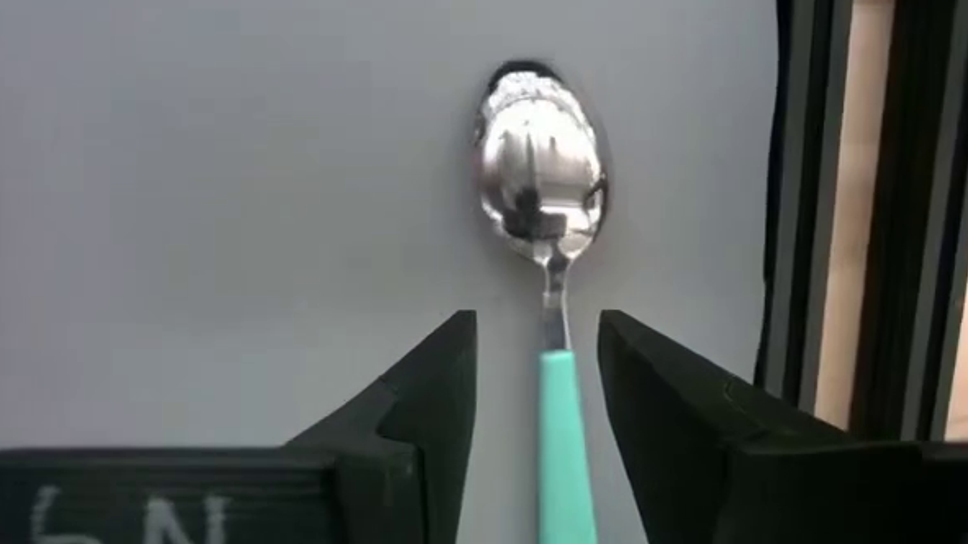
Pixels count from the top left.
Input: With scissors working down from the picture's top, which of the black frame rail at (x=814, y=185) or the teal handle at (x=562, y=438) do they reach first?
(A) the black frame rail
(B) the teal handle
Output: (A) the black frame rail
Input: To give the teal handle at (x=562, y=438) more sideways clearance from the black frame rail at (x=814, y=185), which way should the teal handle at (x=562, y=438) be slid in the image, left or right?
(A) right
(B) left
Output: (B) left
Input: Suppose I flip the picture like a mirror. Where does the teal handle at (x=562, y=438) land relative to the black frame rail at (x=814, y=185): right or left?
(A) right
(B) left
Output: (A) right
